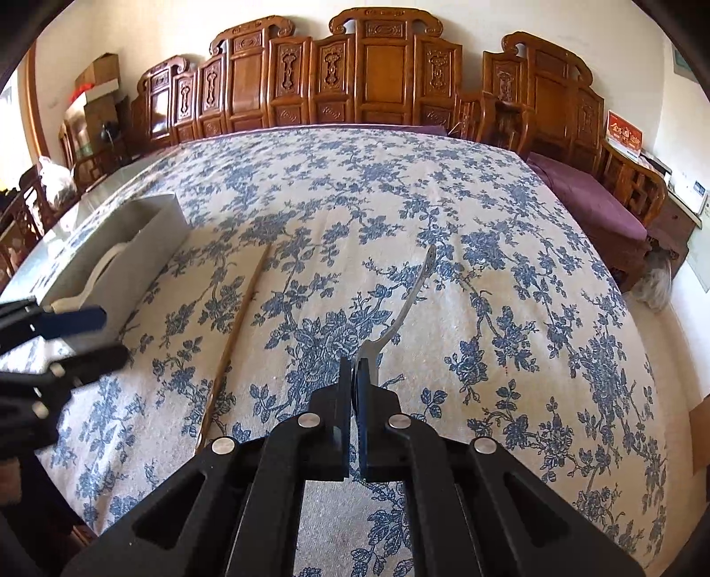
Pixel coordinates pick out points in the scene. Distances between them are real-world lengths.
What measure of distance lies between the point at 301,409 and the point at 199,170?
0.525m

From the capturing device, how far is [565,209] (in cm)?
33.3

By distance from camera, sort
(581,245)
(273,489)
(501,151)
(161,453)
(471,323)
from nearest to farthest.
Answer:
(273,489)
(161,453)
(471,323)
(581,245)
(501,151)

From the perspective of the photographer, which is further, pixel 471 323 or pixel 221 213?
pixel 221 213

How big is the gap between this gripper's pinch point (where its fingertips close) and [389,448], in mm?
59

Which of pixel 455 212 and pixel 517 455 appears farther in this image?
pixel 455 212

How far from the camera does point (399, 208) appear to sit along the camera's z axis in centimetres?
30.2

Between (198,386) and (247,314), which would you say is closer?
(198,386)

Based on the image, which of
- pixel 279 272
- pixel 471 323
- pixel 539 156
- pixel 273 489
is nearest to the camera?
pixel 273 489

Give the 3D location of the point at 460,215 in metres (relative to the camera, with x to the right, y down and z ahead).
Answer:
(0.127, -0.100, 0.296)

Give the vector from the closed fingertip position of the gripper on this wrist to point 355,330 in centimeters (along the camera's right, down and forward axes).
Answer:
(0.0, -1.5, 6.2)

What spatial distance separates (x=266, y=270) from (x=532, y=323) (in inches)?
9.16

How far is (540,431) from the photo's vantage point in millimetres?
132

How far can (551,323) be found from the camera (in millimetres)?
188

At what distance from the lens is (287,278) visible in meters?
0.228

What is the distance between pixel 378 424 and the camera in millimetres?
80

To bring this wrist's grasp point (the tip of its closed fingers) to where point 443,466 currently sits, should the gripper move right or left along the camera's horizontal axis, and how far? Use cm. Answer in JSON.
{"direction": "right", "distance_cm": 2.2}

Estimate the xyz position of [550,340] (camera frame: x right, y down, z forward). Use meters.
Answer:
(0.159, 0.033, 0.176)

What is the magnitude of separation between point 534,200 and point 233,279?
428mm

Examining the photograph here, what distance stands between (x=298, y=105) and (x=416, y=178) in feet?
3.583

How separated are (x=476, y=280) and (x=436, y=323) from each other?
2.58 inches

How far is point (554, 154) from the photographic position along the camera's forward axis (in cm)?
90.5

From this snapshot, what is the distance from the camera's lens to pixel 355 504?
115mm

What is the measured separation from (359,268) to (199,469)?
19.9cm

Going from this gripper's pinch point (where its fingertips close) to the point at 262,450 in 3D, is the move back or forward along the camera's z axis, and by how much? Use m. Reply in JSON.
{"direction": "back", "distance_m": 0.059}

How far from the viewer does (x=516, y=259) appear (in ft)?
0.796

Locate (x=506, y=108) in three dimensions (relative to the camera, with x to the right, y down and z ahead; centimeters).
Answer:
(46.4, -57.9, 57.6)
